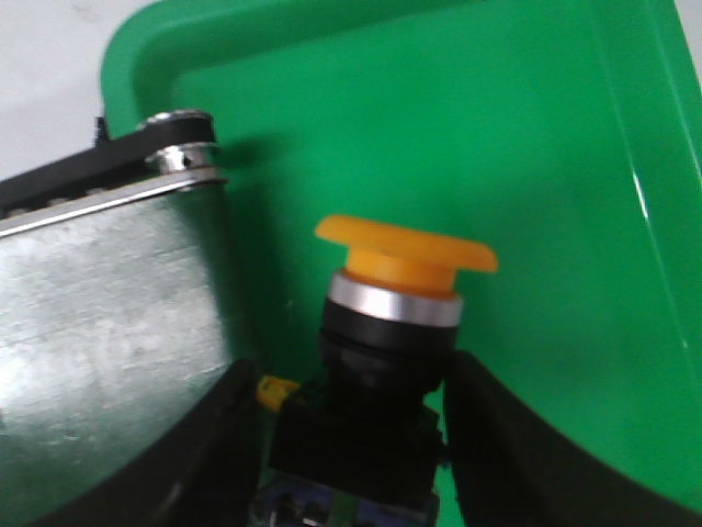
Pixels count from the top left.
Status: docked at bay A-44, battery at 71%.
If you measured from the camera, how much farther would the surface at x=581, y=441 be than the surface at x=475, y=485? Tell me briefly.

20.4 centimeters.

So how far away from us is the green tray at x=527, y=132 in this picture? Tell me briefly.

Roughly 27.8 centimeters.

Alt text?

A gripper holds a black object with an orange cap over a green tray, beside a metal container.

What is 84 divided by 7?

It's 12.

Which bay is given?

The bay given is A-44.

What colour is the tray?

The tray is green.

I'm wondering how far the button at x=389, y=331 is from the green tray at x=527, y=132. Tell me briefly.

Close to 21.0 centimeters.

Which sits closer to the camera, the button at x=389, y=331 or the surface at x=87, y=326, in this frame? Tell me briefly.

The button at x=389, y=331 is the nearer one.

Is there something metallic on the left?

Yes, there is.

